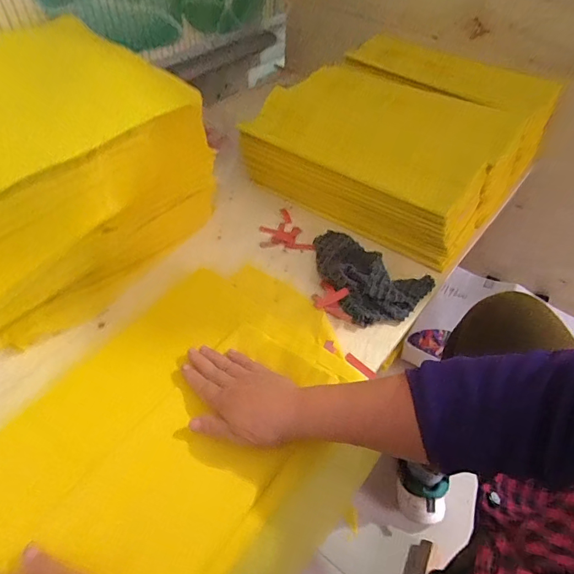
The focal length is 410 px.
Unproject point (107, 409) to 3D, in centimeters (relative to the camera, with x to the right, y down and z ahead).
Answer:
(-19.3, 13.3, 44.1)

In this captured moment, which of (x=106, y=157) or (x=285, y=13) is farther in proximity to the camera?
(x=285, y=13)

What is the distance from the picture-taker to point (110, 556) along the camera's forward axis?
0.353m

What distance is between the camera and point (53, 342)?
0.513 meters

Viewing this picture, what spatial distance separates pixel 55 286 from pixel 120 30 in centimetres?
48.7

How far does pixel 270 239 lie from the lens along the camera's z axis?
25.62 inches

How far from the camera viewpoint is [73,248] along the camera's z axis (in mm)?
506

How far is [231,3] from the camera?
2.989 feet

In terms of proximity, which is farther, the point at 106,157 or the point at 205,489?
the point at 106,157

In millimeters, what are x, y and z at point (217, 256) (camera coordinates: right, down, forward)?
(-102, -42, 618)

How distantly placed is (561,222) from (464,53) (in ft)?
1.312

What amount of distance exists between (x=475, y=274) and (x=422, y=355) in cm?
24.4

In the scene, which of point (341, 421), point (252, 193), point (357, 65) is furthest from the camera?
point (357, 65)

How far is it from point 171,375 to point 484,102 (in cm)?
66.8

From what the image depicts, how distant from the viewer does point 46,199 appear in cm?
44.9

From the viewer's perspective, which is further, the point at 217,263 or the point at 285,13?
the point at 285,13

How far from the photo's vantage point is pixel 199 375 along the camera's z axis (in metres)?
0.450

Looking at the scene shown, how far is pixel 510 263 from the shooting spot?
3.167 feet

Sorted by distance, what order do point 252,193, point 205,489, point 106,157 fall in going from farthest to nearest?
point 252,193 > point 106,157 > point 205,489

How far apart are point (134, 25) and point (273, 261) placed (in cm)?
50.2

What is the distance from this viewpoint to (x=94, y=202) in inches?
19.56

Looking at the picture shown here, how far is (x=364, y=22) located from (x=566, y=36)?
0.470m

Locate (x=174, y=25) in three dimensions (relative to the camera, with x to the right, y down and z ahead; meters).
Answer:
(-0.208, -0.482, 0.807)
